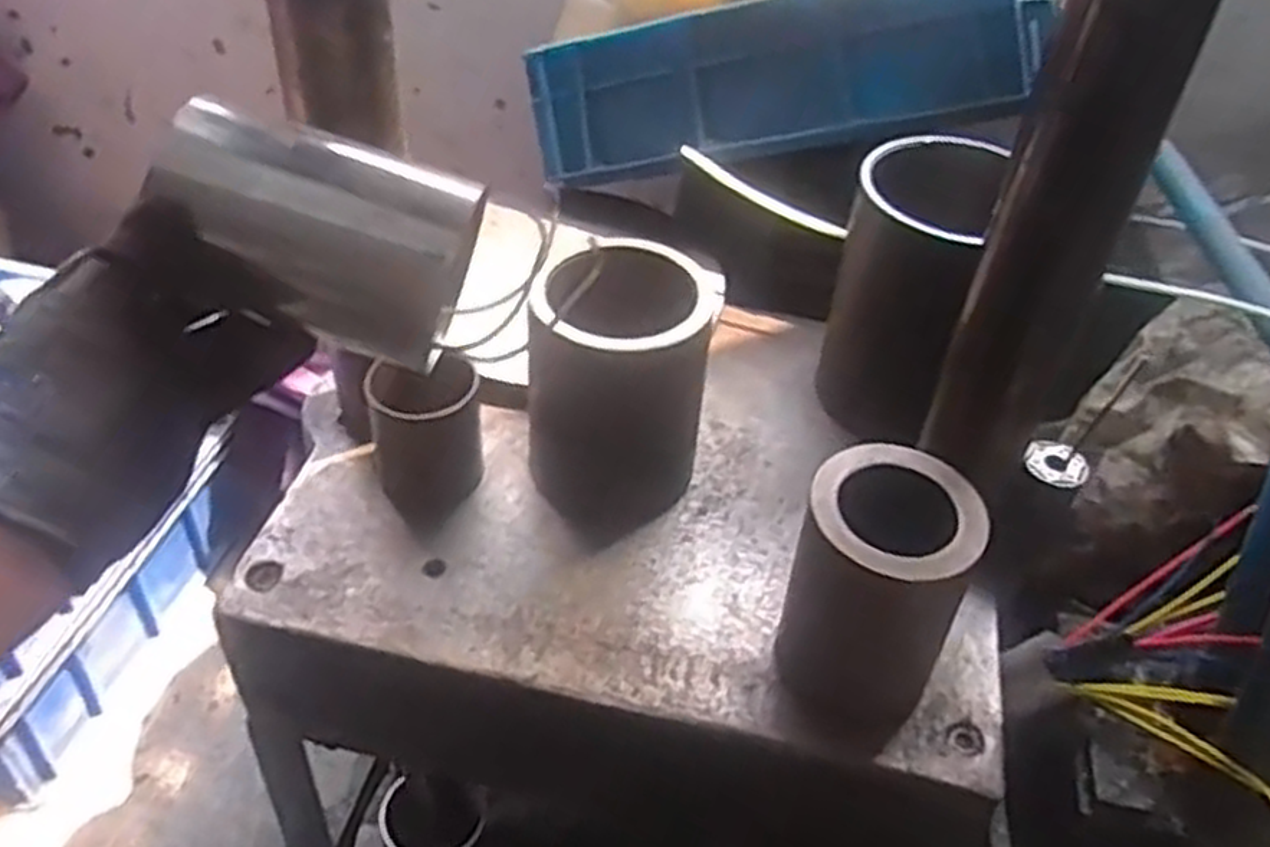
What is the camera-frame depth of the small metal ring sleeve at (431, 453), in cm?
65.6
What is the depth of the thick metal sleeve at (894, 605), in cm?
54.8
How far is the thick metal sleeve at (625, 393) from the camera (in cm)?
65.6
